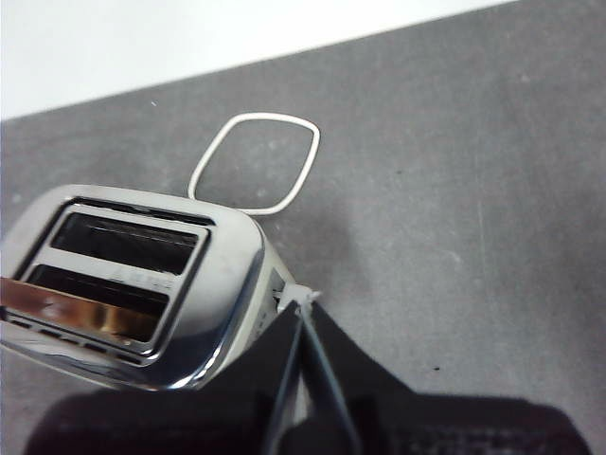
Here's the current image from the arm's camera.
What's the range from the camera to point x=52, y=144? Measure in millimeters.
740 millimeters.
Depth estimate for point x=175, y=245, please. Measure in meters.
0.357 meters.
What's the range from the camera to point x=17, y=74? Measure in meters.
0.733 meters.
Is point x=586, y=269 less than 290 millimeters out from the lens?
No.
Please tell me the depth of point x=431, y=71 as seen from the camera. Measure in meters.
0.628 meters.
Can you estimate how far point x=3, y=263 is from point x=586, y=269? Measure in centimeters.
55.5 centimeters.
